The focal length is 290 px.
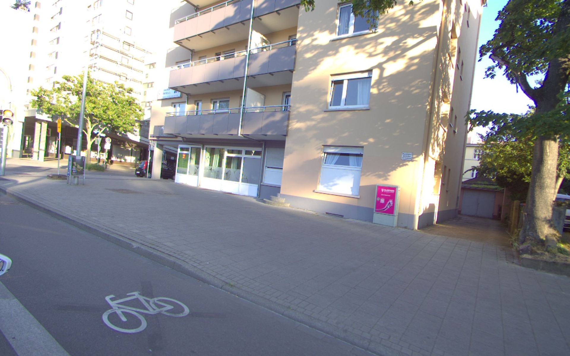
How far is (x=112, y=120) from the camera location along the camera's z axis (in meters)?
31.3

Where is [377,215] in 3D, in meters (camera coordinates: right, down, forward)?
(3.15, 0.96, 10.08)

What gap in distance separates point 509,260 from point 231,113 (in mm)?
14414

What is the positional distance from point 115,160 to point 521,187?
52.3 meters

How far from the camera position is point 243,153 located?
16.6 m

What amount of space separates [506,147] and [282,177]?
8.65 m

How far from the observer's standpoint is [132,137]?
39.0 m

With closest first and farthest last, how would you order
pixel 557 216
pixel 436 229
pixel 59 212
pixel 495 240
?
pixel 59 212 → pixel 557 216 → pixel 495 240 → pixel 436 229

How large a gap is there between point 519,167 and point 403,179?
3888 mm

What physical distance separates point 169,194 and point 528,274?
12412 mm

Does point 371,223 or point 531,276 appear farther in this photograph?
point 371,223

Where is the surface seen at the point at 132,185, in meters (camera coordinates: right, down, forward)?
(-8.30, -0.04, 15.81)

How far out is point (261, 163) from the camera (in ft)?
50.4

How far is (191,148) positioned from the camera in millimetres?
19467

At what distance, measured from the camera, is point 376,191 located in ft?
33.1

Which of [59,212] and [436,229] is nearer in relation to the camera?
[59,212]

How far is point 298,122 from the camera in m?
12.6

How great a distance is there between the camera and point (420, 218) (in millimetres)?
10497

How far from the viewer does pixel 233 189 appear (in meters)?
17.0

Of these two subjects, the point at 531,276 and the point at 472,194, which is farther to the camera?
the point at 472,194

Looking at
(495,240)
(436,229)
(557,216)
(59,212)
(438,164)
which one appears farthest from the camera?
(438,164)

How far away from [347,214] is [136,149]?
1922 inches

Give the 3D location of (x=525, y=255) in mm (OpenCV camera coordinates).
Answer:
(5342, 1496, 6533)
